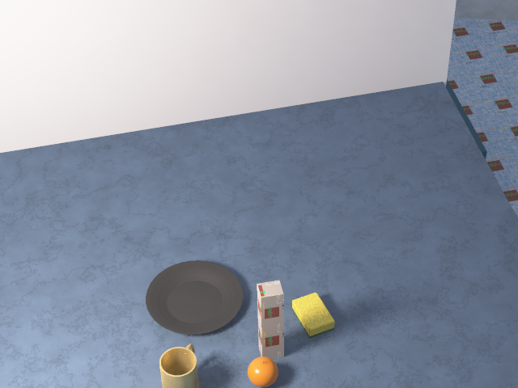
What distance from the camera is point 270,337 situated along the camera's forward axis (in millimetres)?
2476

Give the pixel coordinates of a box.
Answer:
(270, 319)

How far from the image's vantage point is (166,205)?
287.7 cm

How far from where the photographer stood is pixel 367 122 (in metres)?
3.090

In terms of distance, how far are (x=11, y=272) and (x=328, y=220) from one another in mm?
766

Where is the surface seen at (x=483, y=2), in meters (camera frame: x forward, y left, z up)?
(4.873, -0.943, 0.803)

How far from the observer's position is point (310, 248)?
2.765 meters

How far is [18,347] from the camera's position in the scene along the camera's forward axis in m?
2.565

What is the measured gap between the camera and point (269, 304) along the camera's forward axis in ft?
7.875

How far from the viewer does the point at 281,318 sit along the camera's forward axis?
244.0 centimetres

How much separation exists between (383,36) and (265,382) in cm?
106.2

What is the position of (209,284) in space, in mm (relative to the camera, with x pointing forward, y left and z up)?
(2682, 115, -210)

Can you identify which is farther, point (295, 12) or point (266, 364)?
point (295, 12)

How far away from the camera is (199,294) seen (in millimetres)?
2662

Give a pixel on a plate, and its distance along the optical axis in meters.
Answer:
(194, 297), 2.655 meters

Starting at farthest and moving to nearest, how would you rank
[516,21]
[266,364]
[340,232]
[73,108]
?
[516,21]
[73,108]
[340,232]
[266,364]

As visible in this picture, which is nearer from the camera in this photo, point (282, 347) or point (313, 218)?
point (282, 347)

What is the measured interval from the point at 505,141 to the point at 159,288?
6.874 feet

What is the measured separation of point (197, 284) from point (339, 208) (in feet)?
1.383
